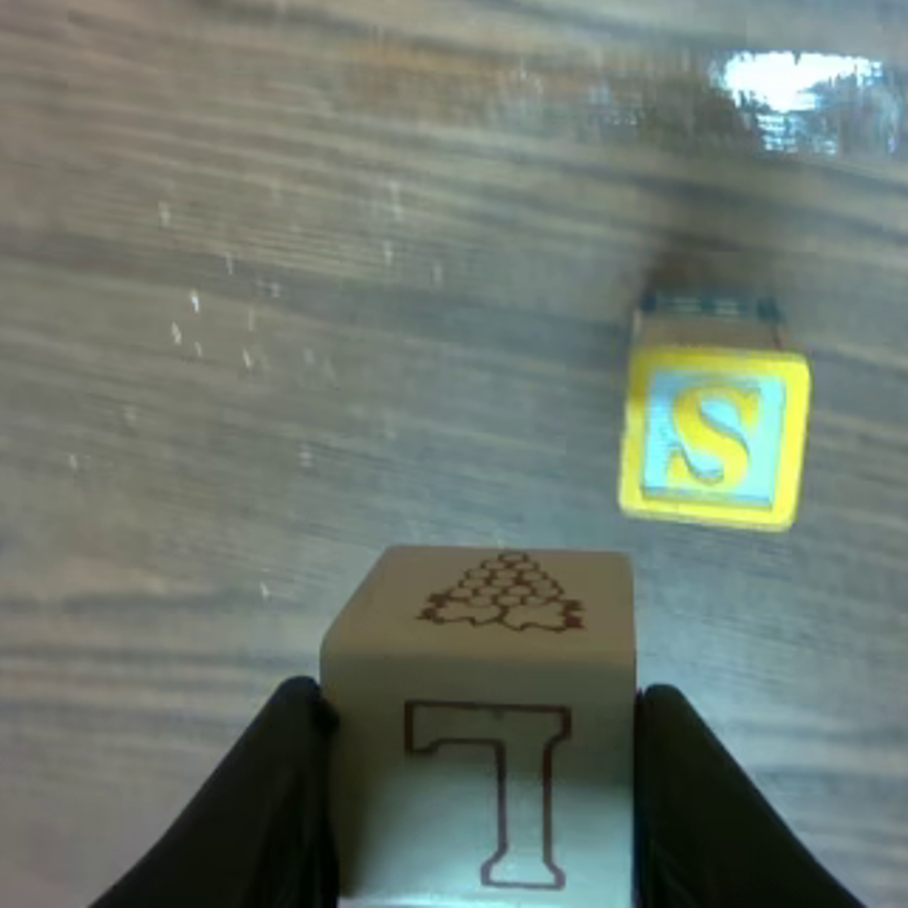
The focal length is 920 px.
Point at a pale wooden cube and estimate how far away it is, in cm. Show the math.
Position in the image: (479, 640)
Edge pixels: (339, 724), (628, 728)
Size in pixels = sqrt((628 - 339)^2 + (728 - 724)^2) = 289 px
True size ≈ 2.7 cm
Distance = focal length * true size / size in pixels = 920 * 2.7 / 289 = 8.6 cm
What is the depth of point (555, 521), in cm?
23.1
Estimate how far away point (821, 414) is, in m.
0.212
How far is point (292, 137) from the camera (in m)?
0.220
